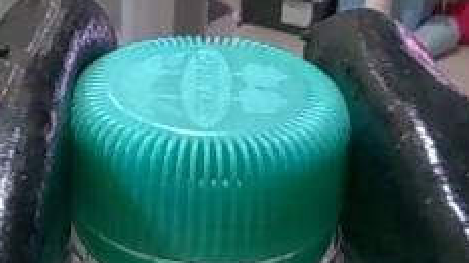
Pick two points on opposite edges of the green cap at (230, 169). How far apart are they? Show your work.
Real size ≈ 2.7 cm
Edge pixels: (73, 169), (344, 169)
Size in the image = 344 - 73 = 271 px
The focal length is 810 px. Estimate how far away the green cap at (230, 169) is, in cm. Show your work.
Depth = focal length · real size / size in the image = 810 · 2.7 / 271 = 8.1 cm
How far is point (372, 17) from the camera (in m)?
0.096
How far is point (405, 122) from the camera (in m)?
0.075
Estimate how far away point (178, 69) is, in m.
0.087
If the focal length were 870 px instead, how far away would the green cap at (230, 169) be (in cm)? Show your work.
Depth = focal length · real size / size in the image = 870 · 2.7 / 271 = 8.7 cm
